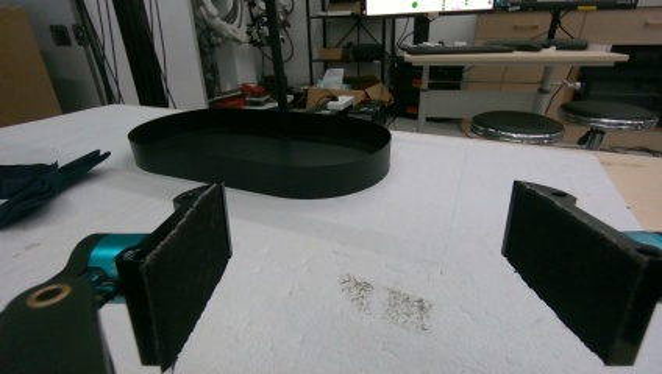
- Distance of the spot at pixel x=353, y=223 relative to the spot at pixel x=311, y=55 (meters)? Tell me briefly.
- 3.17 m or so.
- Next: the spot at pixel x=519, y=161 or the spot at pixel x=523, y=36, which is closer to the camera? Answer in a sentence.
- I'd say the spot at pixel x=519, y=161.
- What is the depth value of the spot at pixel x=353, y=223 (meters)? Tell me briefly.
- About 0.25 m from the camera.
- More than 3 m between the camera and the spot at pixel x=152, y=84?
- No
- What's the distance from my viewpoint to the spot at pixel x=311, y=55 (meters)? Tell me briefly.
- Approximately 3.16 m.
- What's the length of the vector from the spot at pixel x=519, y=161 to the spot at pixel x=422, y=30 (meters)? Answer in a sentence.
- My estimate is 1.59 m.
